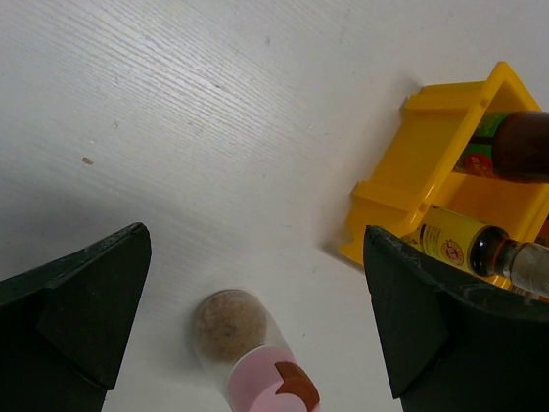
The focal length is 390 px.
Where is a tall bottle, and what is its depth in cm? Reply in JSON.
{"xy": [521, 146], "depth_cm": 25.6}
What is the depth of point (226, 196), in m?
0.290
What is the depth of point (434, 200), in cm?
37.3
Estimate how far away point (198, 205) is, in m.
0.283
